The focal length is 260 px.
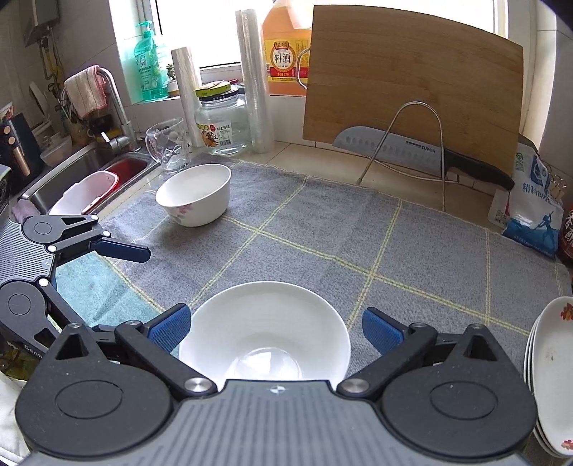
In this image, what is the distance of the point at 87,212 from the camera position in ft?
1.434

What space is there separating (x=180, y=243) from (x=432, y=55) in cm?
46.3

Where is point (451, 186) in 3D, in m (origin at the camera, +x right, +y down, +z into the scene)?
(0.313, -0.107, 0.396)

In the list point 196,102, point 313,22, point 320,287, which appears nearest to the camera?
point 320,287

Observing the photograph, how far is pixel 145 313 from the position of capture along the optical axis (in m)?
0.270

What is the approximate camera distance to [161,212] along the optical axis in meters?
0.410

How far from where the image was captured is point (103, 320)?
0.862 ft

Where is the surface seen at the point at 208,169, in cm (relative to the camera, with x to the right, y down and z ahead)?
(-10.6, -11.9, 39.1)

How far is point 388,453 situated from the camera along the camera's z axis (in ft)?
0.099

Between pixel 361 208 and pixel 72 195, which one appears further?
pixel 72 195

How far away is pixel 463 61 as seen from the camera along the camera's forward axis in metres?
0.248

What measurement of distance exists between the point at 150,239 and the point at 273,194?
0.195 m

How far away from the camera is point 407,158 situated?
1.165 ft

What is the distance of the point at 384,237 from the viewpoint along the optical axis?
0.323 metres

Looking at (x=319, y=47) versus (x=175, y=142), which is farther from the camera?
(x=175, y=142)

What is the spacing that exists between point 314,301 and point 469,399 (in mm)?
158

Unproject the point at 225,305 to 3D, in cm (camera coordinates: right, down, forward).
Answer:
(-4.0, 4.7, 20.2)

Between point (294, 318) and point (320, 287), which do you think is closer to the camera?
point (294, 318)

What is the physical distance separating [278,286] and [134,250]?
139mm

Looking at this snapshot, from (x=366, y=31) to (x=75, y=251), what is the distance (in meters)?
0.473

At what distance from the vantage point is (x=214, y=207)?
342 millimetres

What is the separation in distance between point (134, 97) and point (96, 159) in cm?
32.2

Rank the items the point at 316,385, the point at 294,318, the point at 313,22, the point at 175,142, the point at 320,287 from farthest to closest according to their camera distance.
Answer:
the point at 175,142
the point at 313,22
the point at 320,287
the point at 294,318
the point at 316,385
